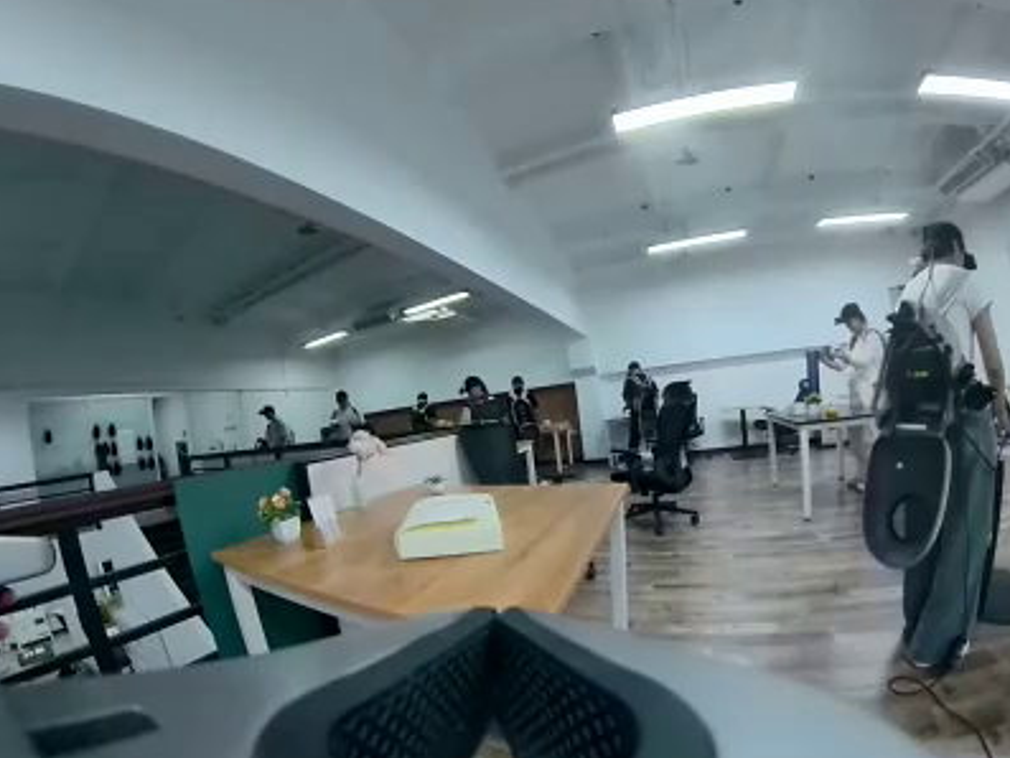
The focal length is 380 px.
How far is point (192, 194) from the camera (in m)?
2.740
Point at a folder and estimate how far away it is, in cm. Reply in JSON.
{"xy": [449, 525], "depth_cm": 84.8}
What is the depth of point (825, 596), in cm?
144.5
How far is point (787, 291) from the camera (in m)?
4.681
